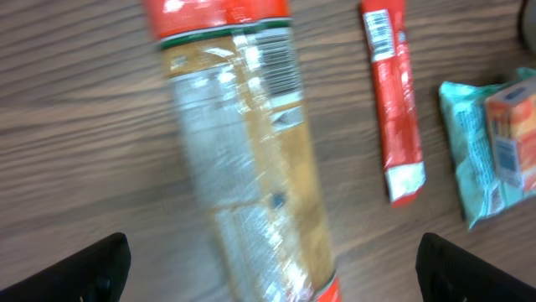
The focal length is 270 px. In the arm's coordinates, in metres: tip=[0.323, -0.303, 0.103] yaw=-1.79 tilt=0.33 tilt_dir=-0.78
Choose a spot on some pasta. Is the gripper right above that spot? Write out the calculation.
Pasta: pixel (243, 159)
Spot straight below the gripper: (245, 185)
Gap right in the picture ≈ -0.002 m
Gap up in the picture ≈ 0.016 m
Picture right, in the arm's axes = (cos(yaw), sin(yaw)) = (cos(-1.79), sin(-1.79)) = (-0.217, -0.976)
Picture up, in the arm's axes = (-sin(yaw), cos(yaw)) = (0.976, -0.217)
Move = gap right * picture right + gap up * picture up = -0.002 * (-0.217, -0.976) + 0.016 * (0.976, -0.217) = (0.016, -0.002) m
New position = tip + move = (0.323, -0.303) + (0.016, -0.002) = (0.339, -0.305) m
Length of the move = sqrt(0.016^2 + (-0.002)^2) = 0.016 m
Lined up (within 0.02 m)? 0.016 < 0.02, so yes
